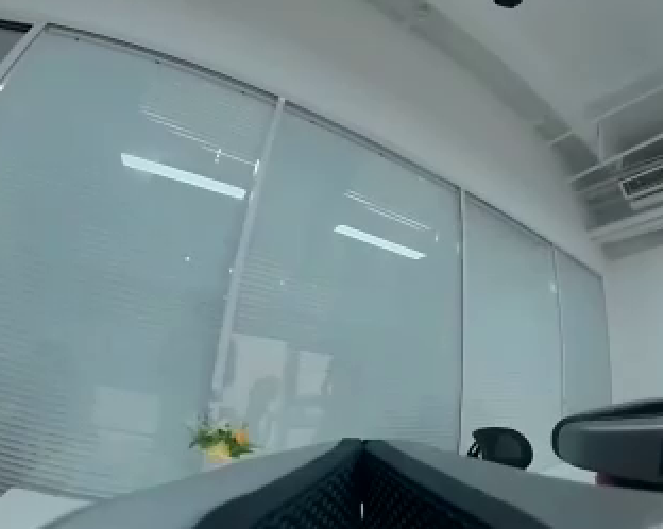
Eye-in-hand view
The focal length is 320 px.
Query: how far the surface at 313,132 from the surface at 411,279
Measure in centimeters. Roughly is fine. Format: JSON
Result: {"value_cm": 77}
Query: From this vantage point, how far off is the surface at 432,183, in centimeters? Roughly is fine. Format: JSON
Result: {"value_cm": 160}
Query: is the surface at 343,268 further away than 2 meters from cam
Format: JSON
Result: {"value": false}
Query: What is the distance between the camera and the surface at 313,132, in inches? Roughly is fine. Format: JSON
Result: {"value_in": 53}
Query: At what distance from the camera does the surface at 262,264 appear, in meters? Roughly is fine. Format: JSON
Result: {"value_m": 1.10}
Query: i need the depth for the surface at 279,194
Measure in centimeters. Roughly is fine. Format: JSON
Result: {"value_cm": 120}
